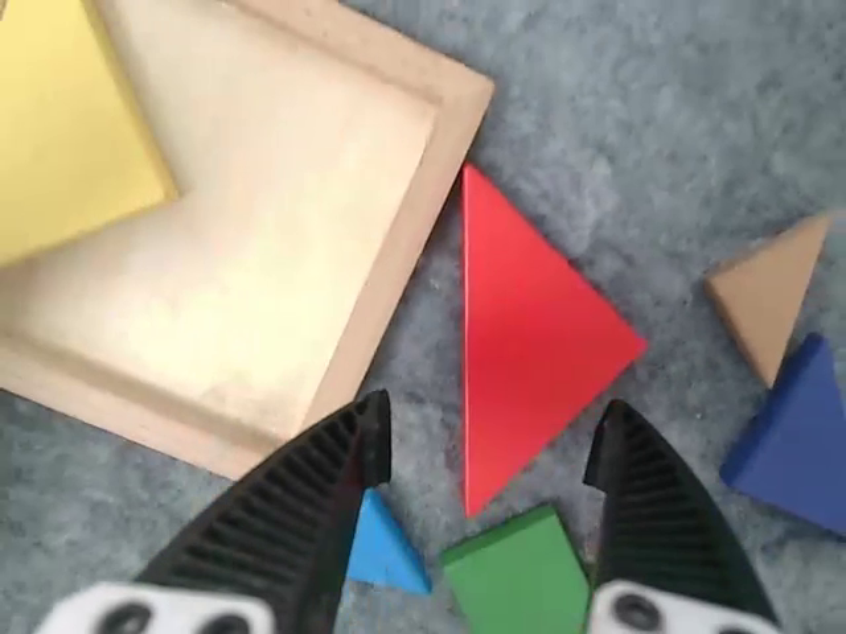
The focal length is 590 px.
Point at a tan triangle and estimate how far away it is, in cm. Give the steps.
Position in the image: (773, 297)
Edge pixels: (712, 270), (802, 302)
Size in the image = sqrt((802 - 712)**2 + (302 - 270)**2) = 96 px
Real size ~ 2.4 cm
Depth = focal length * real size / size in the image = 590 * 2.4 / 96 = 14.8 cm
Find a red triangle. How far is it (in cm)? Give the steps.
Position in the image: (529, 330)
Edge pixels: (463, 340), (641, 339)
Size in the image = sqrt((641 - 463)**2 + (340 - 339)**2) = 178 px
Real size ~ 4.7 cm
Depth = focal length * real size / size in the image = 590 * 4.7 / 178 = 15.6 cm
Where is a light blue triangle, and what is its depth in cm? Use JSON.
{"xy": [384, 544], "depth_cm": 16.6}
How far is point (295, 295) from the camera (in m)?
0.163
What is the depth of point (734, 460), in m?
0.171
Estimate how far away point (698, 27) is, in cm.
15.4
